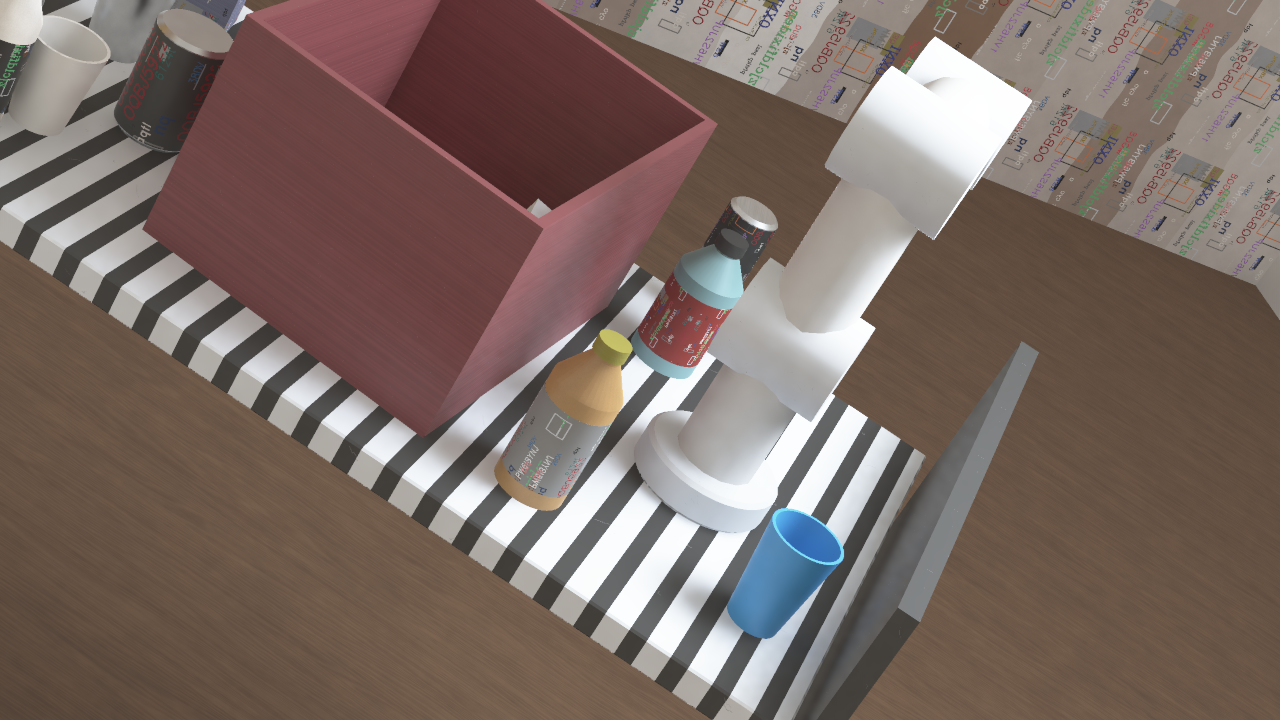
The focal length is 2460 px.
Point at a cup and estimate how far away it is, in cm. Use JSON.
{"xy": [783, 572], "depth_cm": 200.0}
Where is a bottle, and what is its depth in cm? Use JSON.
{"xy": [565, 424], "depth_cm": 198.8}
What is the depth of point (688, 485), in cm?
212.1
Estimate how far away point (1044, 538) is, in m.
4.363
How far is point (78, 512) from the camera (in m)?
3.082
